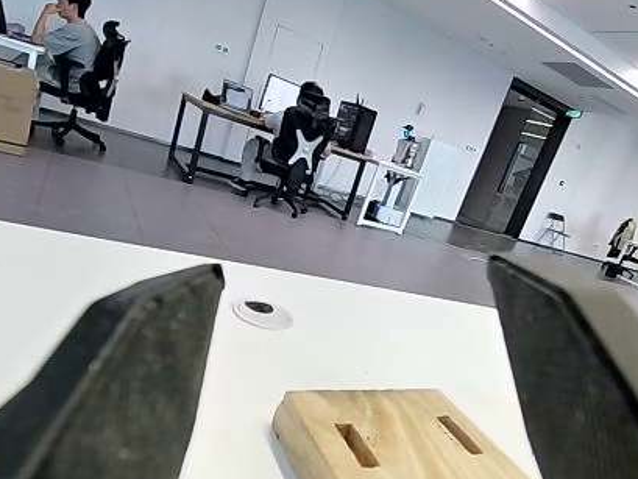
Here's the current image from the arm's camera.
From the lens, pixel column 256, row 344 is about 0.41 metres away.
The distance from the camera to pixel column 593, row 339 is 0.06 metres.
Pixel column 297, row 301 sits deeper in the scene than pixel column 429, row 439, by 0.23 metres.
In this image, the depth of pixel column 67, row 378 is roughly 0.06 metres.
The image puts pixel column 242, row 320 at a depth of 0.45 metres.
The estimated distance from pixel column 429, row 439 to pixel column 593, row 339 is 0.26 metres.
